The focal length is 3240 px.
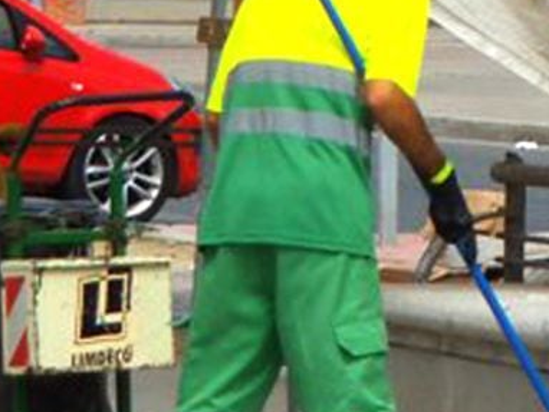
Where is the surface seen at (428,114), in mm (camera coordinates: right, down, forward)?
(1389, -827, 29172)

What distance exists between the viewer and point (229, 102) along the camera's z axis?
7867 mm

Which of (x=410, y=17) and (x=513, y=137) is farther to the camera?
(x=513, y=137)

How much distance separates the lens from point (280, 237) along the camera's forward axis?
25.2 feet

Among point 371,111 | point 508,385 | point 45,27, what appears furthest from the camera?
point 45,27

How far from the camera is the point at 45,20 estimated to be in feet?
66.0

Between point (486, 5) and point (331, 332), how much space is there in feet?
12.0

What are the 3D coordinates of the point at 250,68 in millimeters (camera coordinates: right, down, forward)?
(-57, -331, 7801)

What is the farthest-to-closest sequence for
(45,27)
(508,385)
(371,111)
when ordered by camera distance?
(45,27) > (508,385) > (371,111)

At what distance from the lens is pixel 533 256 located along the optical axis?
12524mm

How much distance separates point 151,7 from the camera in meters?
50.6

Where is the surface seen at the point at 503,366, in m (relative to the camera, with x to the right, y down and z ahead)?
(0.76, 0.54, 10.79)

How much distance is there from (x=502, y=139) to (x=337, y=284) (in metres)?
14.6

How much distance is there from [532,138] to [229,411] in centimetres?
1222

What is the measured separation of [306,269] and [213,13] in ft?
17.7

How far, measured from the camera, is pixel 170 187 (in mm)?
20548

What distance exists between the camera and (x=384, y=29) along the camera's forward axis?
7.73m

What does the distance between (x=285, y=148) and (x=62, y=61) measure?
12.3 meters

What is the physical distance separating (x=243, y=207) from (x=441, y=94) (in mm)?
26230

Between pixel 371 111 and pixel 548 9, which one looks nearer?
pixel 371 111

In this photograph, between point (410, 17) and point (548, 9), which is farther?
point (548, 9)

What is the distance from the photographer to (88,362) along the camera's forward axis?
861 cm

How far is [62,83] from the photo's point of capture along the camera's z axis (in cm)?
1971
